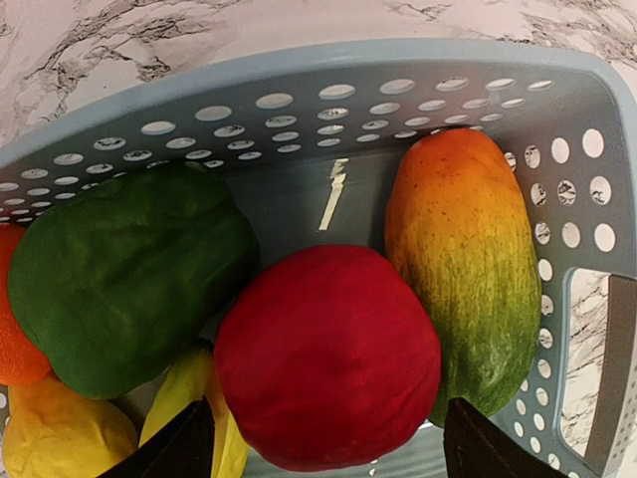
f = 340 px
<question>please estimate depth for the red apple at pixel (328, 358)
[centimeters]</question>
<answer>Around 8.2 centimeters</answer>
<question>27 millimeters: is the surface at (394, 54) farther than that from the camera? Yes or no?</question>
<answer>Yes</answer>
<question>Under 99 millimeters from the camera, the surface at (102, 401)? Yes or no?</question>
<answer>No</answer>
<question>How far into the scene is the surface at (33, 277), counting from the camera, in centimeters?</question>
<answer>Around 7.9 centimeters</answer>
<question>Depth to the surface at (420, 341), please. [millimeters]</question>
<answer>Around 89 millimeters</answer>
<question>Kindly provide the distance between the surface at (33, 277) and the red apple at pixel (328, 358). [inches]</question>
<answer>Around 3.8 inches</answer>
